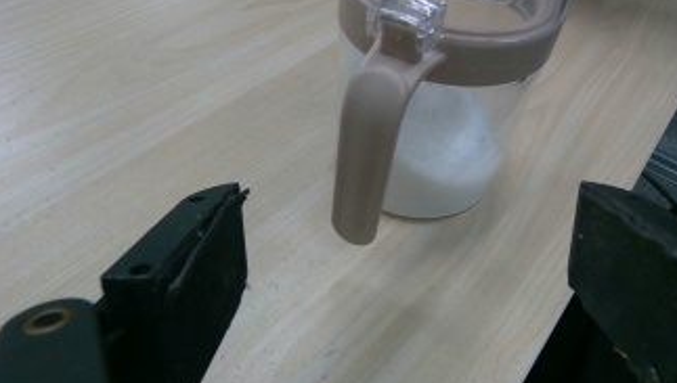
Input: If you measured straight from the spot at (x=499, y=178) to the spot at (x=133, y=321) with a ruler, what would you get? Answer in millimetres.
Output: 191 mm
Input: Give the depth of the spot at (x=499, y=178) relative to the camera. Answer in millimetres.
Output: 222 mm
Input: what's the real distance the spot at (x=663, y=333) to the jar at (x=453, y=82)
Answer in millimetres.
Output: 94 mm
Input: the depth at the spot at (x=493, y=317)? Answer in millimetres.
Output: 177 mm
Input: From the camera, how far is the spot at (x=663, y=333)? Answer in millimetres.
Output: 67 mm
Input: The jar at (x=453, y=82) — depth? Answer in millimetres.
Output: 140 mm
